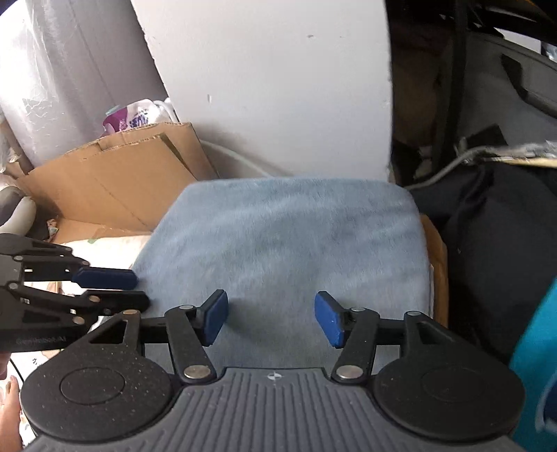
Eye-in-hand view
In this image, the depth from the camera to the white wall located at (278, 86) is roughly 0.215 m.
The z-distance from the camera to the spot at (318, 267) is 0.142 m.
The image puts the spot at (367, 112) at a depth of 0.212 m.
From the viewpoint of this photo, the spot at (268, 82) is 0.215 m away.
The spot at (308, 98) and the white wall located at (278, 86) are 0.031 m apart.
